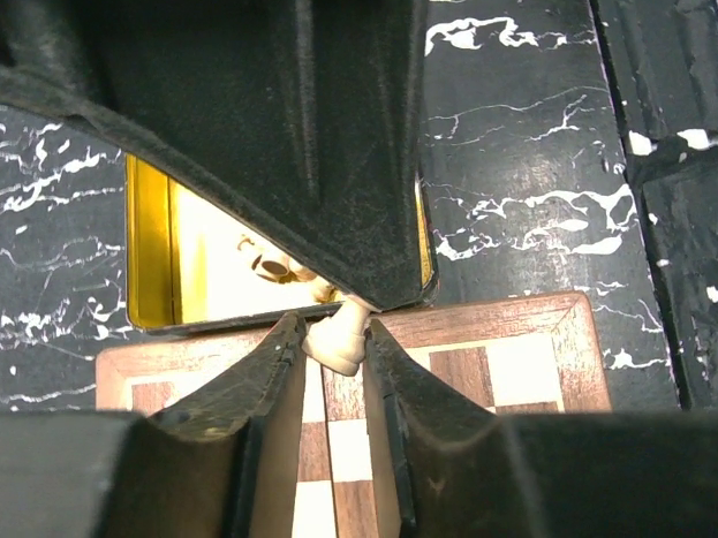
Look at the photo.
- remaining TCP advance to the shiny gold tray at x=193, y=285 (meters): 0.12
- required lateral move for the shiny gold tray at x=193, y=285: left
